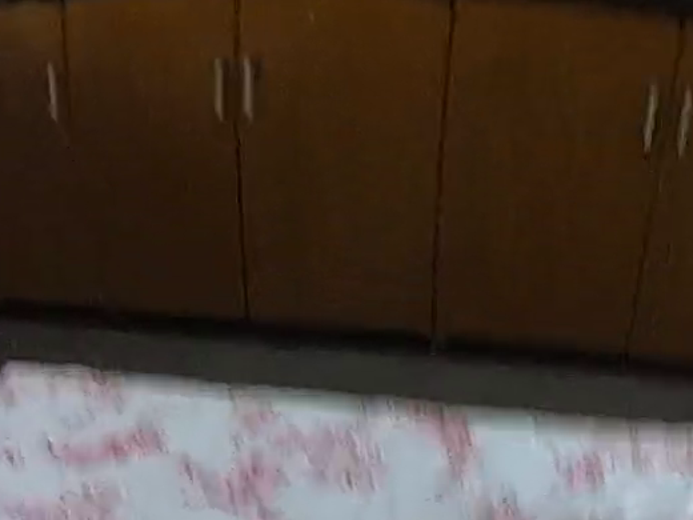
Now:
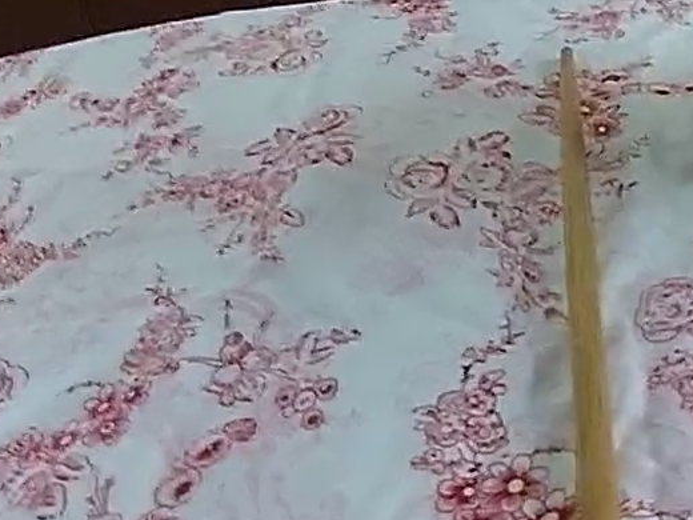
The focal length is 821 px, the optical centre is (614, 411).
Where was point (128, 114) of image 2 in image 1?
[233, 499]
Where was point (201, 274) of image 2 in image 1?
out of view
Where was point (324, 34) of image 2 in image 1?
[382, 454]
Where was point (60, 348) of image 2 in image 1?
out of view
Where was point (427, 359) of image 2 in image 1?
out of view
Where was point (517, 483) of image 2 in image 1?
out of view
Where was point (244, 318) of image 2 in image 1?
out of view
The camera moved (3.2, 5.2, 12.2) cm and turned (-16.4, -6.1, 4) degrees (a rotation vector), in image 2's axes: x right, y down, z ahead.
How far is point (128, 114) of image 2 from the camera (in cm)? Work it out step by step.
Match in image 1: (233, 499)
Lens distortion: too large to triangulate
Depth by eye ≈ 23.2 cm
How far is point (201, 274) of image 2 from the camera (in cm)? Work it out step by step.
Match in image 1: out of view, so can't triangulate
Depth by eye ≈ 18.0 cm
